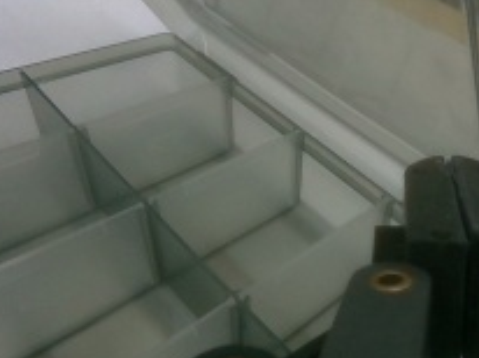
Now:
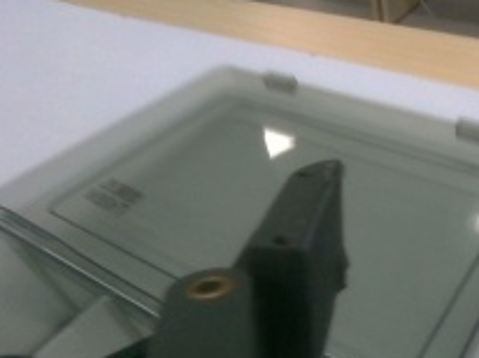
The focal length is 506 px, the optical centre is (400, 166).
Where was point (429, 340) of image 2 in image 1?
out of view
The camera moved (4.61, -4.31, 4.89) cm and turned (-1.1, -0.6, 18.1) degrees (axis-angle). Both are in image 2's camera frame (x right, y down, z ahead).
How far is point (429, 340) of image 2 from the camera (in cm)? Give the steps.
Match in image 1: out of view, so can't triangulate
Depth by eye ≈ 17.6 cm
